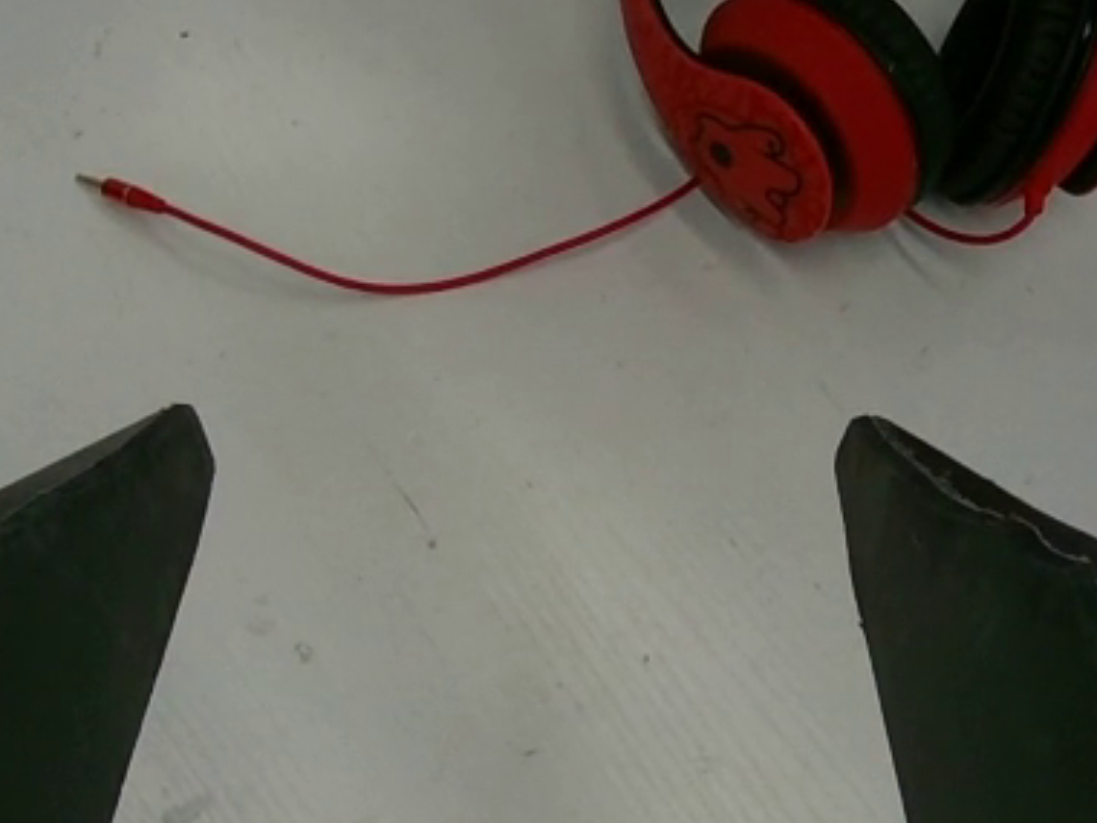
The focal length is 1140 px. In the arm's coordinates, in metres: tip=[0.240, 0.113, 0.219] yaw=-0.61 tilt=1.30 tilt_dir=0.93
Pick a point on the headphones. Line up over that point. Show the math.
Headphones: pixel (801, 99)
Spot straight below the gripper: (469, 646)
Gap right in the image ≈ 0.088 m
Gap up in the image ≈ 0.147 m
Image right, in the arm's axes = (cos(yaw), sin(yaw)) = (cos(-0.61), sin(-0.61)) = (0.820, -0.573)
Image up, in the arm's axes = (-sin(yaw), cos(yaw)) = (0.573, 0.820)
Move = gap right × image right + gap up × image up = 0.088 × (0.820, -0.573) + 0.147 × (0.573, 0.820) = (0.156, 0.070) m
Goal = tip + move = (0.240, 0.113) + (0.156, 0.070) = (0.396, 0.183) m
Length of the move = √(0.156² + 0.070²) = 0.171 m
Lined up before the move (within 0.02 m)? 0.171 ≥ 0.02, so no
